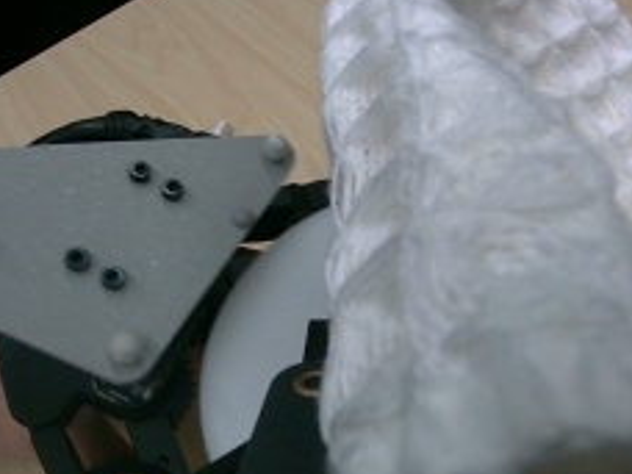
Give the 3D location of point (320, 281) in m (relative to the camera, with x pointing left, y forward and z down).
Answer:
(-0.001, 0.122, 0.009)

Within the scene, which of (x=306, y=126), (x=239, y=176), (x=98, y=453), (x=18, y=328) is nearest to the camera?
(x=18, y=328)

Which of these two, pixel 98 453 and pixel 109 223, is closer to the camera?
pixel 109 223

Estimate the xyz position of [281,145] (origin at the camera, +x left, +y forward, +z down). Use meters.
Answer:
(0.007, 0.127, -0.019)

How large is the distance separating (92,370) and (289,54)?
11.93 inches

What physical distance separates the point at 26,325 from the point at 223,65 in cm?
30.6

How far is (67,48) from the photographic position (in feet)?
1.425

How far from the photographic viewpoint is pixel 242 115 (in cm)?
35.1

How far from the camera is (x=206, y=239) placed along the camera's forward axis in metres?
0.118

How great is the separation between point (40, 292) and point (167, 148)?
0.120ft

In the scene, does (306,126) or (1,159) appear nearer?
(1,159)

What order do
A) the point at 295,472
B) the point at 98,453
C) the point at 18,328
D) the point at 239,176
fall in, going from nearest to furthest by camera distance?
the point at 295,472 < the point at 18,328 < the point at 239,176 < the point at 98,453

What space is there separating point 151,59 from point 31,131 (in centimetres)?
8.7

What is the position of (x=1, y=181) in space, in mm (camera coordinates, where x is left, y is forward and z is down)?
(55, 110, -10)

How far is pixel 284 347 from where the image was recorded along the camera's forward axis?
0.377 ft

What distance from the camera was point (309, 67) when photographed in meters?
0.360

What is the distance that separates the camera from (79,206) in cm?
11.3

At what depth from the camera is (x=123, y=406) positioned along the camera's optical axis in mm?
152

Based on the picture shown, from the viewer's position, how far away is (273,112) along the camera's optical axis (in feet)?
1.135

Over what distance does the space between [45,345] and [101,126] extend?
0.061 meters

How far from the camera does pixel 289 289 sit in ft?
0.405

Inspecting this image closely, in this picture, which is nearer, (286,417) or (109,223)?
(286,417)

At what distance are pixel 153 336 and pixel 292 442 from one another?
0.046 metres
